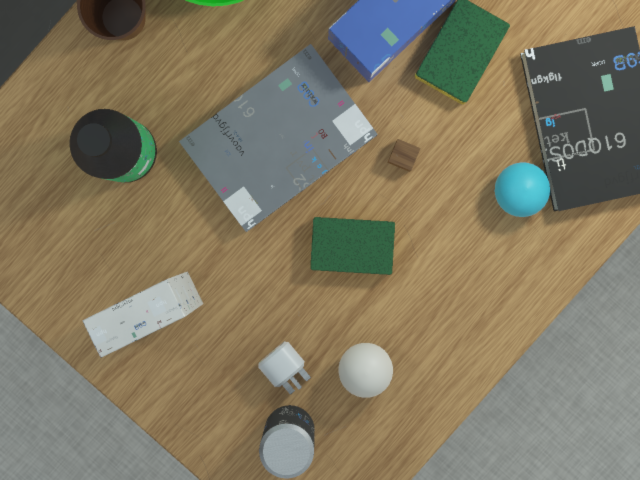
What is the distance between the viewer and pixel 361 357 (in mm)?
1326

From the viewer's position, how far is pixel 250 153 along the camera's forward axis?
1.350 m

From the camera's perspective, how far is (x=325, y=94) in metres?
1.349

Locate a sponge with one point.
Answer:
(352,245)

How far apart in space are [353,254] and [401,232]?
0.203 feet

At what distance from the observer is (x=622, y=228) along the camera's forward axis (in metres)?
1.375

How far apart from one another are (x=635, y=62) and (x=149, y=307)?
1.851 ft

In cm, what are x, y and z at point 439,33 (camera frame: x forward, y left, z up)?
(134.4, -12.4, 21.4)

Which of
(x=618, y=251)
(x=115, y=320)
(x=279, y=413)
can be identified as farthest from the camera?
(x=618, y=251)

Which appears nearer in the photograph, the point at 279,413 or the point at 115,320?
the point at 115,320

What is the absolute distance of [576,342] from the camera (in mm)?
2299

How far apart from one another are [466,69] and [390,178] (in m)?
0.139

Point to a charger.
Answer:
(283, 367)

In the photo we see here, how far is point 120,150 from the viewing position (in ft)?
3.990

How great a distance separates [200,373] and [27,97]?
1.135 feet

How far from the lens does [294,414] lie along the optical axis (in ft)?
4.307

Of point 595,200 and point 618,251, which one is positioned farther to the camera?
point 618,251

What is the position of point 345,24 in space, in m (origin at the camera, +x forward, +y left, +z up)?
(1.295, -0.026, 0.216)

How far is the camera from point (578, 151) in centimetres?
134.5
